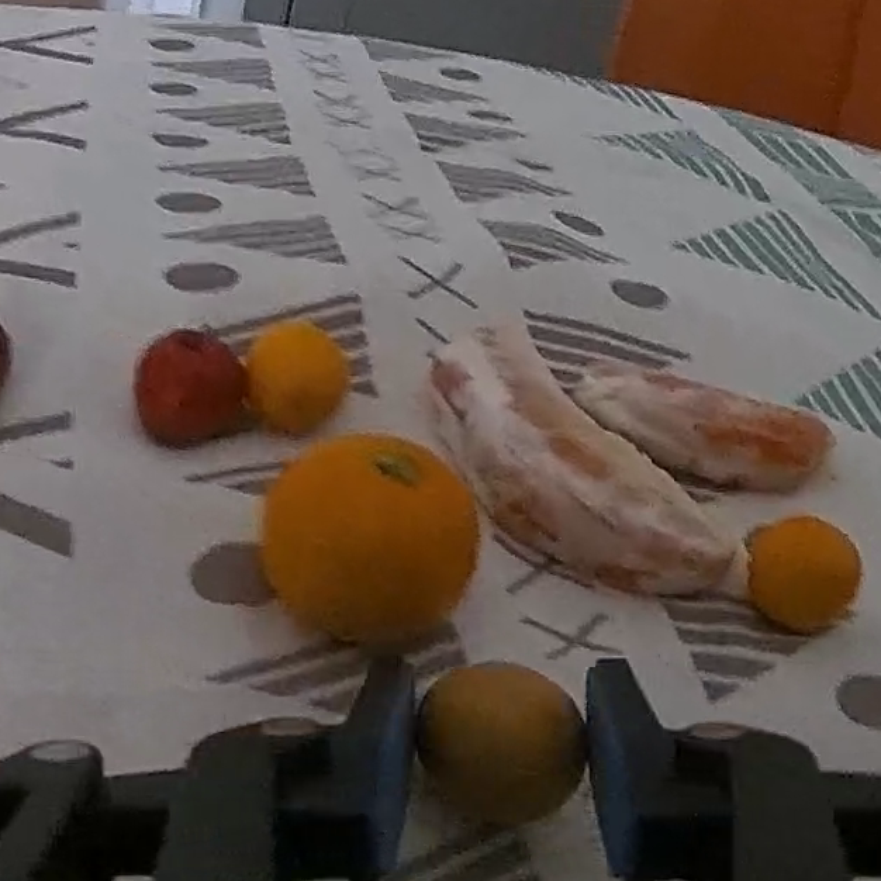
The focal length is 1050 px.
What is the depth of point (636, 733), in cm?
11.4
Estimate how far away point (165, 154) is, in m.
0.306
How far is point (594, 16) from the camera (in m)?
1.637
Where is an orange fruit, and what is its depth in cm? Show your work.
Location: (363, 528)
Edges: (261, 541), (479, 541)
Size in pixels = 479 - 261 = 218 px
Real size: about 3.7 cm
Depth = focal length * real size / size in pixels = 1050 * 3.7 / 218 = 17.8 cm
